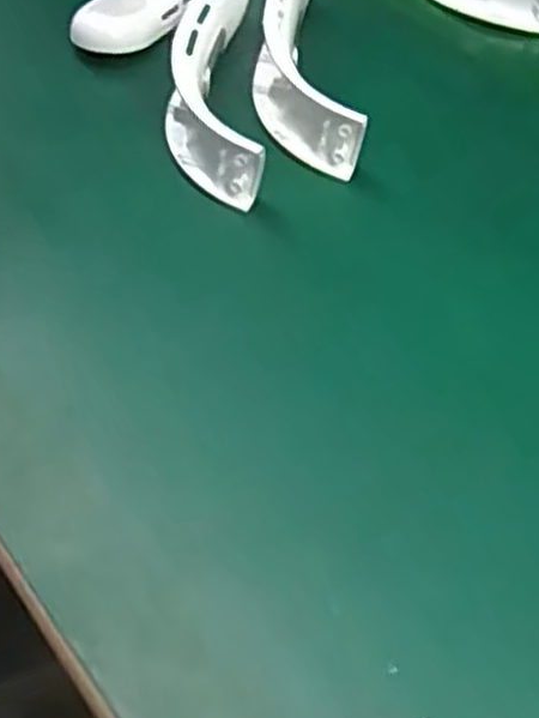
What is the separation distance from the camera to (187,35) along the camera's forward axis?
490 mm

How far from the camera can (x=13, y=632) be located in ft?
3.90

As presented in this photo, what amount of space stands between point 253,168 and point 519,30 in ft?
0.92

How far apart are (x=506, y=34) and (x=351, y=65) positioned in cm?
16.2

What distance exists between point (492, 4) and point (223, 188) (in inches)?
10.93

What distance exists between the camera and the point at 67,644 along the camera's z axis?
1.088 feet

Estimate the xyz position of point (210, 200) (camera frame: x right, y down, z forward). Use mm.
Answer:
(-31, -88, 486)

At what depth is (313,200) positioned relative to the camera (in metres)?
0.48

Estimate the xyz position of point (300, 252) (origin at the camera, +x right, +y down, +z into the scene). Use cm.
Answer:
(1.7, -5.8, 47.5)

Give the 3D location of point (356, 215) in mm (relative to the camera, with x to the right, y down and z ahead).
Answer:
(47, -78, 470)

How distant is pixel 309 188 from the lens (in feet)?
1.58

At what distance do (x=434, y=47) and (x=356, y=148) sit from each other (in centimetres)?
14.3

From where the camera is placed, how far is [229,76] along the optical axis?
1.789 feet

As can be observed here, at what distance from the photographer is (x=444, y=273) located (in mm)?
443

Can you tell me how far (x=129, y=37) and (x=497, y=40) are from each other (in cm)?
25.6

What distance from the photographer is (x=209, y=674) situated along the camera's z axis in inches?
12.66

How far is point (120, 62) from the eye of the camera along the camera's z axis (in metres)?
0.55
